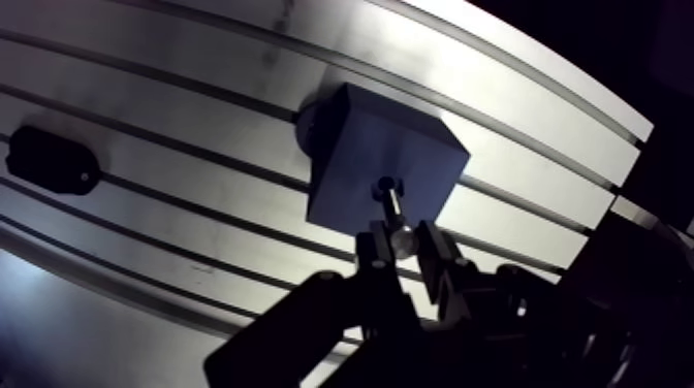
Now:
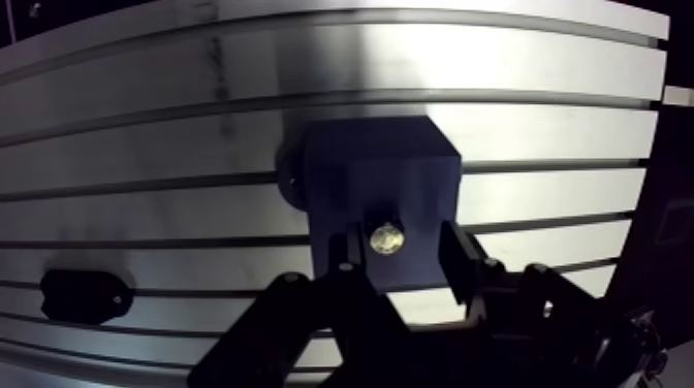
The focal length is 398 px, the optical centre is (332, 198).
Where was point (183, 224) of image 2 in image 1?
[185, 126]
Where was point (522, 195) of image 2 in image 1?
[482, 216]
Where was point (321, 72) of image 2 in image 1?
[371, 46]
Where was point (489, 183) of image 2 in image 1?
[464, 195]
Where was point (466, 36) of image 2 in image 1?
[494, 69]
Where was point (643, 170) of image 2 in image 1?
[585, 239]
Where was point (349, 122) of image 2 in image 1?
[377, 95]
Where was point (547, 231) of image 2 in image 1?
[490, 256]
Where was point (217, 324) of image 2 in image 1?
[169, 235]
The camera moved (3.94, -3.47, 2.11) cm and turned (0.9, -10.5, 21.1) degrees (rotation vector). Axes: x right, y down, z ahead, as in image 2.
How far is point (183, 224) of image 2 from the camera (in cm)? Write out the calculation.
Match in image 1: (185, 126)
Lens distortion: too large to triangulate
Estimated depth ≈ 27.5 cm
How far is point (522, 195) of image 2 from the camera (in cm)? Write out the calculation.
Match in image 1: (482, 216)
Lens distortion: too large to triangulate
Estimated depth ≈ 26.7 cm
